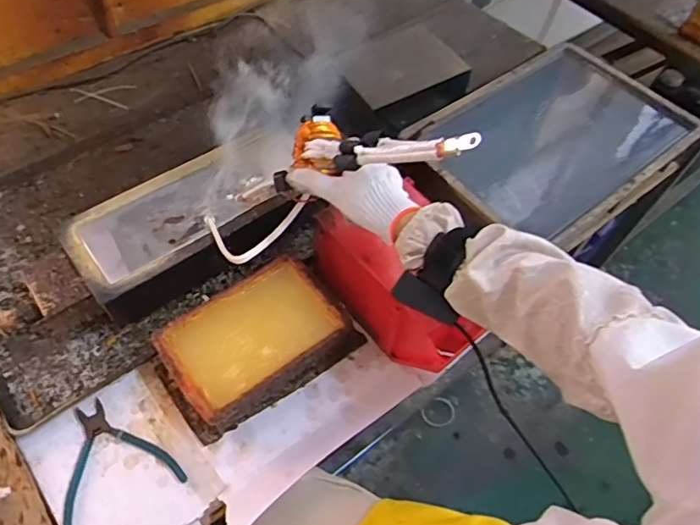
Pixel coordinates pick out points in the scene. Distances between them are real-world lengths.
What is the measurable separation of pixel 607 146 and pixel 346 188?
2.262 ft

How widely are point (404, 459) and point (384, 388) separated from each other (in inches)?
34.56

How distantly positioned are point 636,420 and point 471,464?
1.25 m

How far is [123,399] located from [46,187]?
0.38 metres

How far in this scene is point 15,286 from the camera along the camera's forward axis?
0.71 metres

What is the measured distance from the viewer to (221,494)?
580 millimetres

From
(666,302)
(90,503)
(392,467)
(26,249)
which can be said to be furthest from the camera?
(666,302)

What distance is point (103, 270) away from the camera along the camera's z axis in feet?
2.08

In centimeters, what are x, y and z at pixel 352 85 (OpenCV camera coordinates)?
(0.4, -29.3, 88.4)

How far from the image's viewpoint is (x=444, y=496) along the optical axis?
1.42m

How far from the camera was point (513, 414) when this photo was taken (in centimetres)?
149.6

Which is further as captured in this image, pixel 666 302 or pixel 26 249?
pixel 666 302

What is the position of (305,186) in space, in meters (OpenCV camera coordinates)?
(-0.048, -0.082, 0.578)

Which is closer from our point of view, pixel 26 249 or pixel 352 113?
pixel 26 249

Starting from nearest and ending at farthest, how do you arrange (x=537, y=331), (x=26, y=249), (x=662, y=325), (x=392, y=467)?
(x=662, y=325)
(x=537, y=331)
(x=26, y=249)
(x=392, y=467)

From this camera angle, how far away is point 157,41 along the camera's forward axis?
1.05m

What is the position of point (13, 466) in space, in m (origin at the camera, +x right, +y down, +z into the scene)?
(-0.373, 0.226, 0.583)

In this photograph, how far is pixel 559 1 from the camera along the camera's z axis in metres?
1.41

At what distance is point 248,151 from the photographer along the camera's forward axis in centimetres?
73.7

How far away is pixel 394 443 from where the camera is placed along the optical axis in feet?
4.80

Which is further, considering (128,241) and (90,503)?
(128,241)

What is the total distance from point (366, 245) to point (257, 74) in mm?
389

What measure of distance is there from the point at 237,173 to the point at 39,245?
304mm
